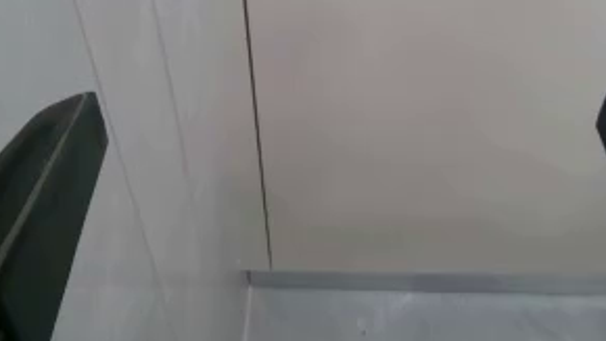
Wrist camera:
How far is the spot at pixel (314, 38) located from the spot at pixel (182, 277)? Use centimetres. 20.2 cm or so.
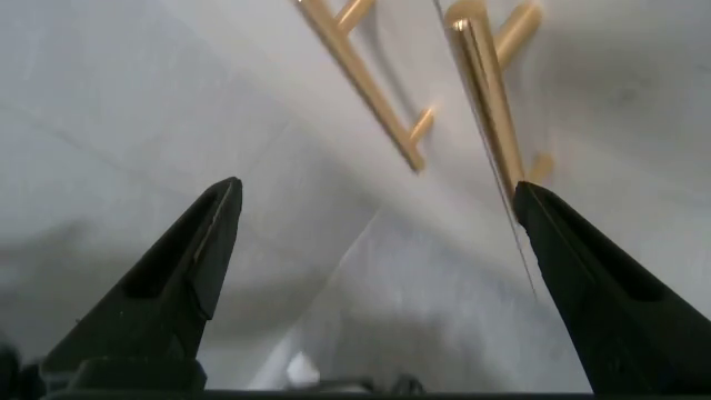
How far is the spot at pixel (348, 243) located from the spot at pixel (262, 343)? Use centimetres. 33.1 cm or so.
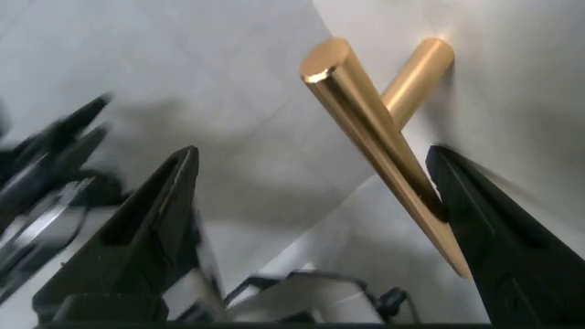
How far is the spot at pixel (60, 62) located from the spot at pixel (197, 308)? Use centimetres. 44.6 cm or so.
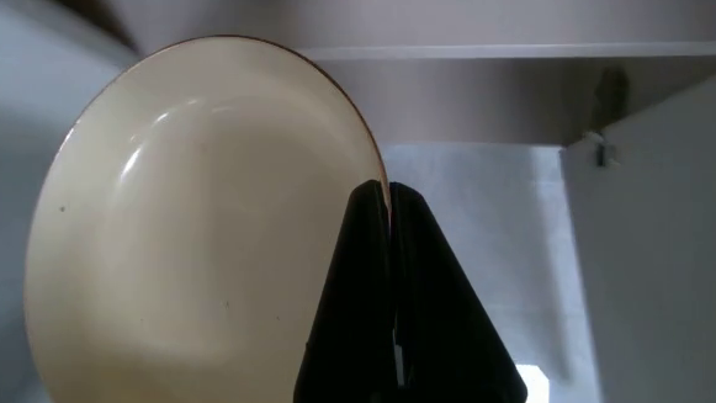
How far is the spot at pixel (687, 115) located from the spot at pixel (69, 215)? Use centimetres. 36.8 cm or so.
